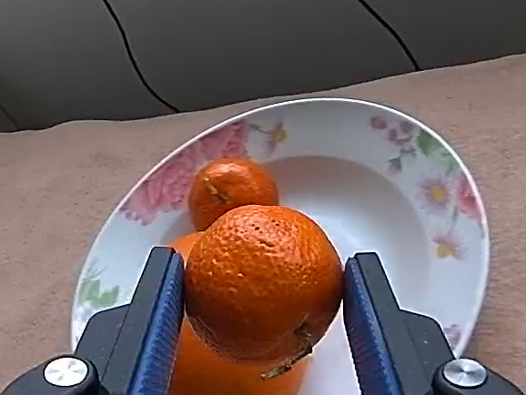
Suppose a sheet of paper hides the photo's right half. Would most of the plate located at (368,171) be hidden? yes
Would the plate located at (368,171) have to move leftward in the picture to reach its centre? yes
Which of the tangerine located at (261,278) or the orange located at (226,184) could the wrist camera touch with a shorter straight move? the tangerine
